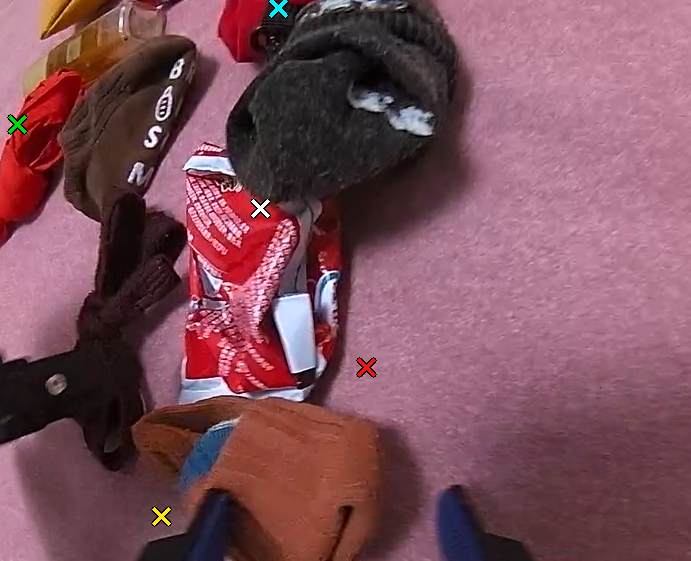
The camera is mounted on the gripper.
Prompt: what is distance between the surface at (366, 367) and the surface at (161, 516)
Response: 10.0 centimeters

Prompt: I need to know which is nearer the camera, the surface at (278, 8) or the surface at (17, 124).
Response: The surface at (278, 8)

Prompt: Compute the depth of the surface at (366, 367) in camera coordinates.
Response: 13.8 centimeters

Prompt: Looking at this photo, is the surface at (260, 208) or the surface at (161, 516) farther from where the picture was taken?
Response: The surface at (161, 516)

